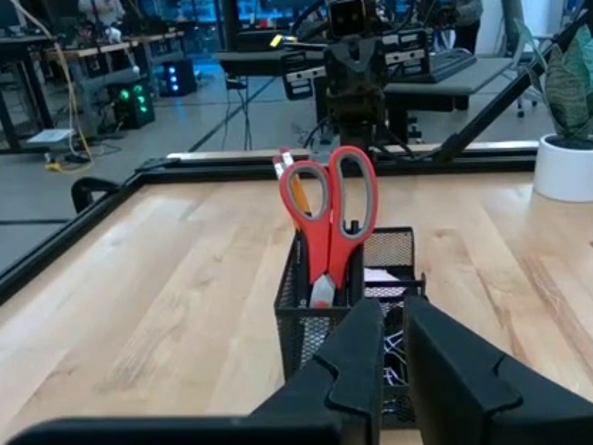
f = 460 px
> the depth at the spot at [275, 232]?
599 millimeters.
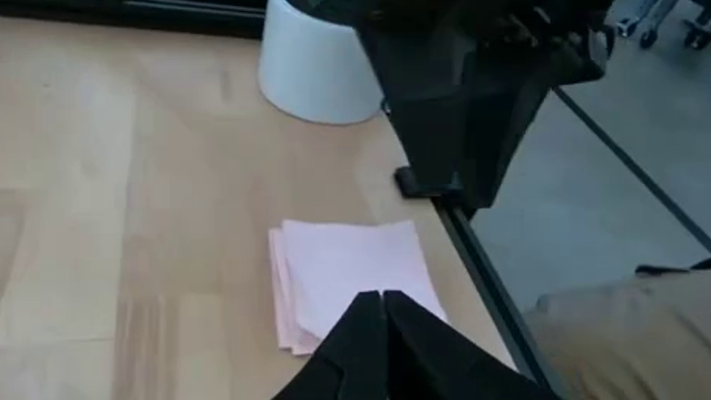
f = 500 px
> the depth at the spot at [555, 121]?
2213 millimeters.
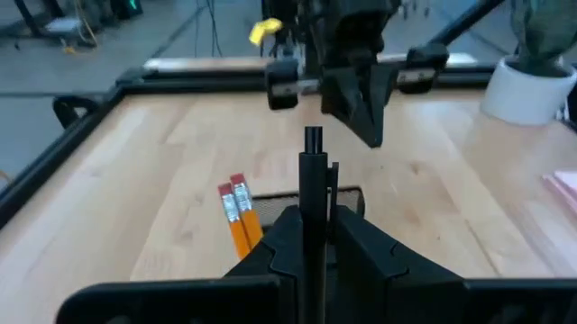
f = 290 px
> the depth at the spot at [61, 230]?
304 millimeters.
